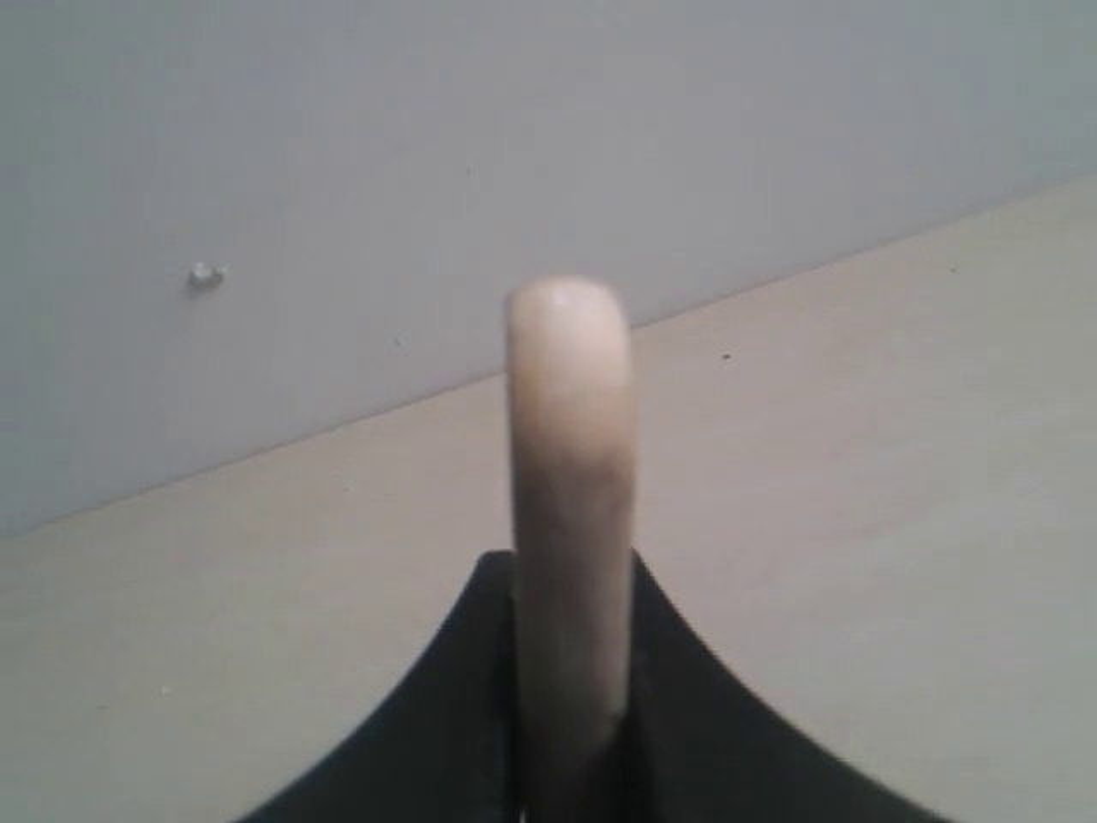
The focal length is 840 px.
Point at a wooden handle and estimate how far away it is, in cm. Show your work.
Location: (569, 360)
Edges: (518, 551), (630, 548)
Span in the image = √((630 − 518)² + (551 − 548)²) = 112 px
Physical span ≈ 1.0 cm
Distance = focal length × physical span / span in the image = 840 × 1.0 / 112 = 7.5 cm
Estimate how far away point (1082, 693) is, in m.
0.23
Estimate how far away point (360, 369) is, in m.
0.53
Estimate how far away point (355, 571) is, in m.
0.42
